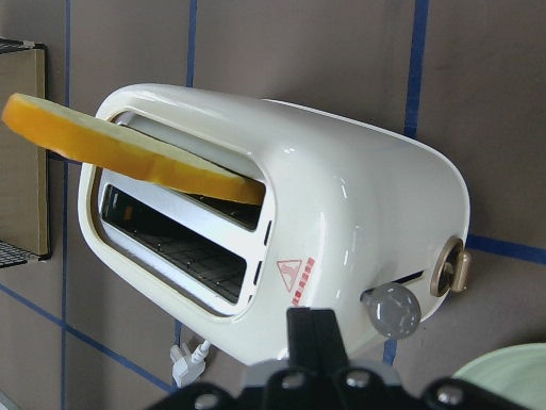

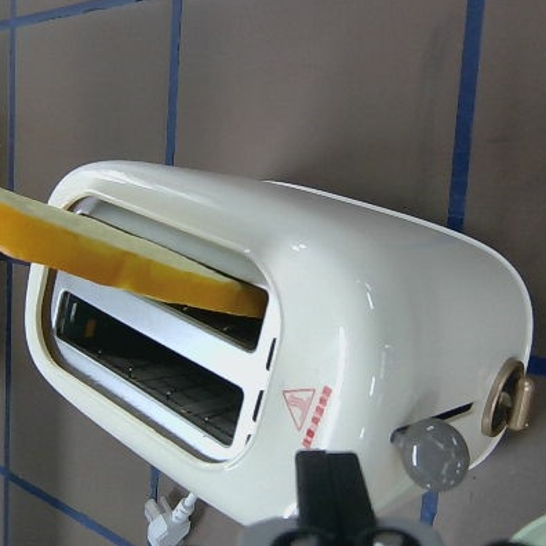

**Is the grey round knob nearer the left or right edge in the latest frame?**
right

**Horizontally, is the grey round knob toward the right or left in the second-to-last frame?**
right

